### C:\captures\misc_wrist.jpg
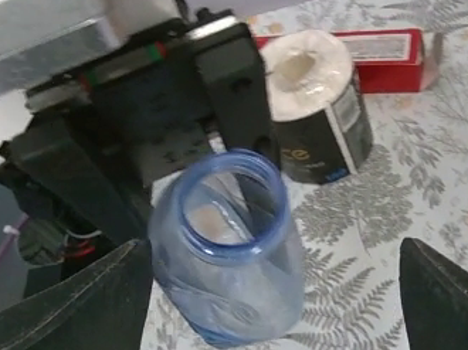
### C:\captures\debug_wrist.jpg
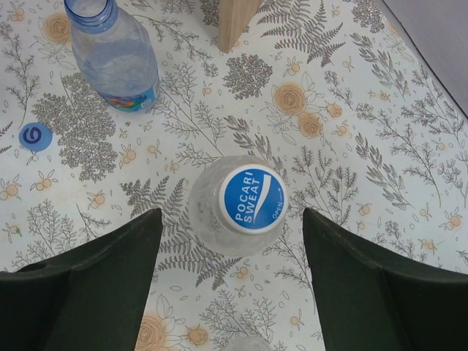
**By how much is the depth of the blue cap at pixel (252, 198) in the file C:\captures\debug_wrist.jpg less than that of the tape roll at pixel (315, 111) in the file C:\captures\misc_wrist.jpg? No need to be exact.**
327 mm

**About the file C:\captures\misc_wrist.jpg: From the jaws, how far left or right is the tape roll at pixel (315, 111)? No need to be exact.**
right 28 mm

